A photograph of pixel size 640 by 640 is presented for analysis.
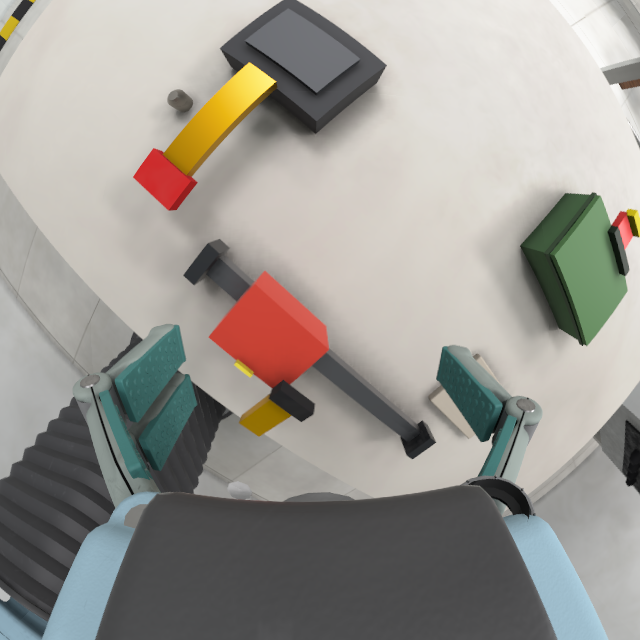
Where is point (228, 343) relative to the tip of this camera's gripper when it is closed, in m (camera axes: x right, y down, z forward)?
(-0.083, 0.000, 0.132)

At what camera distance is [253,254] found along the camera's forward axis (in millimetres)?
327

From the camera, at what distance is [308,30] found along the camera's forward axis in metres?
0.186

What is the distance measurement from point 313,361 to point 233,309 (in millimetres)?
88

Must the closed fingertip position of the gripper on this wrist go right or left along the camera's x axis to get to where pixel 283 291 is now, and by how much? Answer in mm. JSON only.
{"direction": "left", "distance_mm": 34}

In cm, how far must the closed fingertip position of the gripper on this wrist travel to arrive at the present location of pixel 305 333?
13.1

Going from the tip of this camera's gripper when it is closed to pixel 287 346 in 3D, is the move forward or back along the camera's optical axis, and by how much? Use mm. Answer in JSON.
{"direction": "forward", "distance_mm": 134}

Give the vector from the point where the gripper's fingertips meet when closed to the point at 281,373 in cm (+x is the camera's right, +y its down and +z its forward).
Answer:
(-3.4, 3.0, 14.5)

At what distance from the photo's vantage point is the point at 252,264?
0.331 m

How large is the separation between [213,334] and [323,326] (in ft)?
0.379

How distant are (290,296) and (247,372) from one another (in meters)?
0.089

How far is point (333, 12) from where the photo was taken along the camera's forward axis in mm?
213

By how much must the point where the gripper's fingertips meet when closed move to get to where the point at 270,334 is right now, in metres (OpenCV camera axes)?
(-0.042, -0.008, 0.129)

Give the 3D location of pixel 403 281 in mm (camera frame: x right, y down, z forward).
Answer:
(102, -47, 344)

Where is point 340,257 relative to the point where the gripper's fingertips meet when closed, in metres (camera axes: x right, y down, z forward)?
(0.027, -0.094, 0.200)

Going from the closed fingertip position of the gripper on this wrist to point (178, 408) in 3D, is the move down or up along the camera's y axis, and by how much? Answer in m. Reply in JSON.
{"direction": "down", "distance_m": 0.018}

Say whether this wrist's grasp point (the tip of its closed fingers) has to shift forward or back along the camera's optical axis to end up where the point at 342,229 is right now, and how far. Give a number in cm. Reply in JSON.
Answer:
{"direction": "forward", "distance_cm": 18.9}

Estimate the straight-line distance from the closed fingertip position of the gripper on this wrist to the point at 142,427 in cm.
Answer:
7.9

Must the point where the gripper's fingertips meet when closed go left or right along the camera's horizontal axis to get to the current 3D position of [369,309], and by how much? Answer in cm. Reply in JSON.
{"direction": "right", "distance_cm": 6.4}

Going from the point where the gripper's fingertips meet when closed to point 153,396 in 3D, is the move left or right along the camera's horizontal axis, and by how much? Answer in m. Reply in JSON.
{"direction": "left", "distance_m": 0.060}
